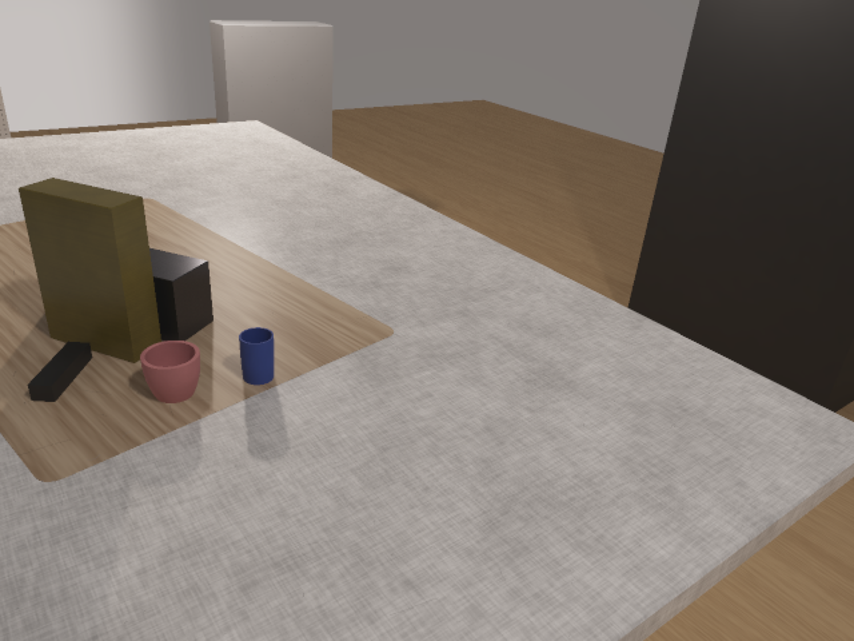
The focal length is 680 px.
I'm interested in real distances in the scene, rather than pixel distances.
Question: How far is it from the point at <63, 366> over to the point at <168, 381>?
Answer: 0.113 metres

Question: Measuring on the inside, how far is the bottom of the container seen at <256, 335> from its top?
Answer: 0.044 metres

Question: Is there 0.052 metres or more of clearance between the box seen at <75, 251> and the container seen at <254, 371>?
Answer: yes

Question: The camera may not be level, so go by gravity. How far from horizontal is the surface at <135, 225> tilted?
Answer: 90°

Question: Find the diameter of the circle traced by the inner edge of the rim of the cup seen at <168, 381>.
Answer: 0.043 metres

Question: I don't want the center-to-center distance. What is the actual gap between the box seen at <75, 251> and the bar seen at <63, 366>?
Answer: 0.009 metres

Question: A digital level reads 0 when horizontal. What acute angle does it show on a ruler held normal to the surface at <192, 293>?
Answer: 0°

